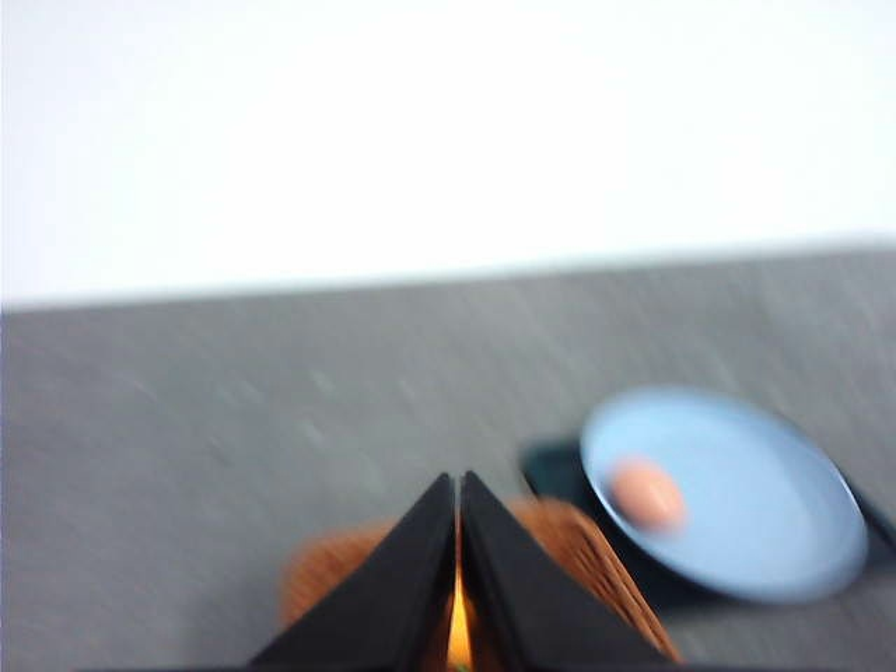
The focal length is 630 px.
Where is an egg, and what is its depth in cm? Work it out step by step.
Location: (648, 497)
Edge pixels: (628, 519), (669, 477)
Apparent size = √((669 - 628)² + (519 - 477)²) = 59 px
Actual size ≈ 4.7 cm
Depth = focal length · actual size / apparent size = 630 · 4.7 / 59 = 50.2 cm
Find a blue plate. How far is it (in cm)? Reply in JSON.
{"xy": [773, 532], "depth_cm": 49.4}
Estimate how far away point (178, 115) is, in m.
0.649
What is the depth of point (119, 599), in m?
0.408
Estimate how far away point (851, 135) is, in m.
0.933
